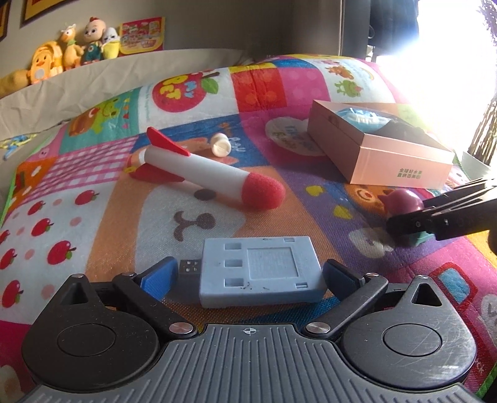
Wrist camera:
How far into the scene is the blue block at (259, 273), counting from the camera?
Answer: 12.8 centimeters.
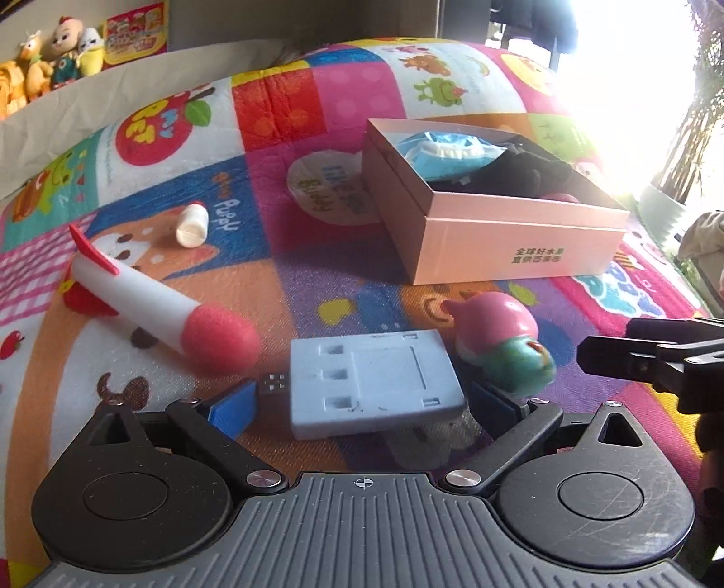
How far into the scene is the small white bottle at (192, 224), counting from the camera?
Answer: 23.4 centimeters.
